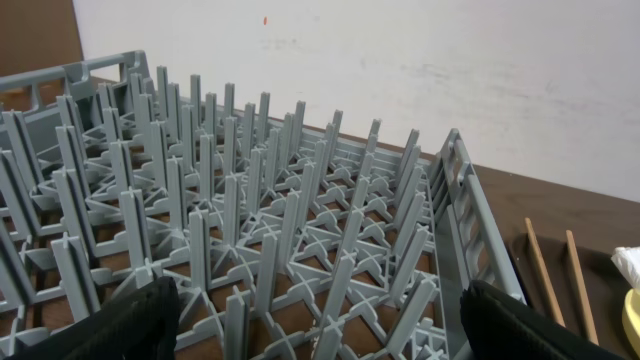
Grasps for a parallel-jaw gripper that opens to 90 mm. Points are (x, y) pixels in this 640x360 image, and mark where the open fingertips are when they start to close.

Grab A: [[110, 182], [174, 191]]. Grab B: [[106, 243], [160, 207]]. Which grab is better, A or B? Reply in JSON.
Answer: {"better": "B", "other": "misses"}

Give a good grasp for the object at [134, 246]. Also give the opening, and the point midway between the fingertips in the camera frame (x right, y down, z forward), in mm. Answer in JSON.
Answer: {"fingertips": [[121, 238], [154, 213]], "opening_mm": 32, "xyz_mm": [-138, 34, 243]}

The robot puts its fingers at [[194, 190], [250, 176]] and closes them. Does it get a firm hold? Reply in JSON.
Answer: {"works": false, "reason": "misses"}

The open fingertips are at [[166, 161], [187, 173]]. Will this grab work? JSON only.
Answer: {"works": false, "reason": "misses"}

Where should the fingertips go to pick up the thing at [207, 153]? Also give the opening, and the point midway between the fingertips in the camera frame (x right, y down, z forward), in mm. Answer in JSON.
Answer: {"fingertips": [[184, 166], [228, 158]], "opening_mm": 47, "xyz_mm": [-119, -19, 336]}

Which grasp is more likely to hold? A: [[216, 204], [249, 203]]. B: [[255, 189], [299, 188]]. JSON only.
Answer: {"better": "A", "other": "misses"}

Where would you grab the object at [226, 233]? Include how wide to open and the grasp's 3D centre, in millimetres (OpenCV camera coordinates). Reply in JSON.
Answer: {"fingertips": [[205, 213], [258, 197]], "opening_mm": 51, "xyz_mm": [-78, 21, 285]}

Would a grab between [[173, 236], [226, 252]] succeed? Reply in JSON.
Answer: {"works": true}

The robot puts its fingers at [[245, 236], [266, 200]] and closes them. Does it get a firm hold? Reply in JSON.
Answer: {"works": false, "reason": "misses"}

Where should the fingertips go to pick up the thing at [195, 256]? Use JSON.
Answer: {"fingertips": [[163, 239], [234, 250]]}

